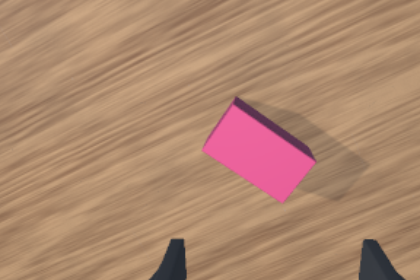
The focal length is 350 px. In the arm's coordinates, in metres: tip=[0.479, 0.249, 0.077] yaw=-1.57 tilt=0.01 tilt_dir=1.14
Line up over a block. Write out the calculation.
Block: pixel (258, 151)
Going straight down, the gripper lands at: (263, 166)
Error right in the picture ≈ -0.004 m
Error up in the picture ≈ 0.012 m
Picture right, in the arm's axes = (cos(yaw), sin(yaw)) = (cos(-1.57), sin(-1.57)) = (0.001, -1.000)
Picture up, in the arm's axes = (-sin(yaw), cos(yaw)) = (1.000, 0.001)
Move = error right × picture right + error up × picture up = -0.004 × (0.001, -1.000) + 0.012 × (1.000, 0.001) = (0.012, 0.004) m
Goal = tip + move = (0.479, 0.249) + (0.012, 0.004) = (0.491, 0.253) m
Length of the move = √(0.012² + 0.004²) = 0.013 m
Lined up before moving (within 0.02 m)? 0.013 < 0.02, so yes
